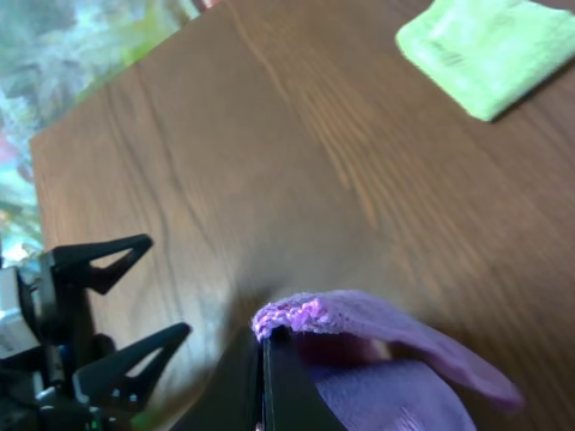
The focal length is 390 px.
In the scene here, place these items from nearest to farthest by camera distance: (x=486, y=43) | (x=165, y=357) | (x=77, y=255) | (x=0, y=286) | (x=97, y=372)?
1. (x=0, y=286)
2. (x=97, y=372)
3. (x=165, y=357)
4. (x=77, y=255)
5. (x=486, y=43)

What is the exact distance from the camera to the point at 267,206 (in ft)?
1.616

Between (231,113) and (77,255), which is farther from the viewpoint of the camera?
(231,113)

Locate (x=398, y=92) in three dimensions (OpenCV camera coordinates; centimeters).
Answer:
(13.7, -15.3, 49.3)

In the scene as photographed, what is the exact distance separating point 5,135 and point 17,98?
126 millimetres

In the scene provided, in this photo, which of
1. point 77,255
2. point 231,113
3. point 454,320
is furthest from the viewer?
point 231,113

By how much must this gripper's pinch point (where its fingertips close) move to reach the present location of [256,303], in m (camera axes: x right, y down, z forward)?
(-0.029, 0.068, 0.356)

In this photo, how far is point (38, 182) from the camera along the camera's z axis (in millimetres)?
660

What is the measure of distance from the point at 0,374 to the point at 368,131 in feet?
1.428

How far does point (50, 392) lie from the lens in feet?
0.814

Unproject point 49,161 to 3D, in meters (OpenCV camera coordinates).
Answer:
(-0.433, -0.099, 0.673)

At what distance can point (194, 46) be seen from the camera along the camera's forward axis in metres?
0.652

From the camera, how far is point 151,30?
90.4 centimetres

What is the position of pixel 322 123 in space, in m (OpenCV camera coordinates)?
(0.045, -0.119, 0.511)

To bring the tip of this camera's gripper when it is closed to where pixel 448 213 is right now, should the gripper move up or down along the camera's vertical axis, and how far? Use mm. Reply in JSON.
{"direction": "up", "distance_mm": 36}

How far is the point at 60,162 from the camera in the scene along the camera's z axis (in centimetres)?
66.1

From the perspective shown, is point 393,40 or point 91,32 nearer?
point 393,40

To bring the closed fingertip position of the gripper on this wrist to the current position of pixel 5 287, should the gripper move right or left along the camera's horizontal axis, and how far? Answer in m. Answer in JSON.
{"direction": "left", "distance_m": 0.165}

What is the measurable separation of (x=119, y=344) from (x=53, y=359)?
0.244 metres

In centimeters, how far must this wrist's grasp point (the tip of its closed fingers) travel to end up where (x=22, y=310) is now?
20.1

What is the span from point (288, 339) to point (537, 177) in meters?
0.412

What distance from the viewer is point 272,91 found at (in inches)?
22.00

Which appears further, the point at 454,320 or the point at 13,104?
the point at 13,104

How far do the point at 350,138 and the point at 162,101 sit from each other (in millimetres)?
330

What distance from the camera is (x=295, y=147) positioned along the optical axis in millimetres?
511

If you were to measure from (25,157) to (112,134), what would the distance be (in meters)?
0.583

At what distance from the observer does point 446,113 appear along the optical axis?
1.517 feet
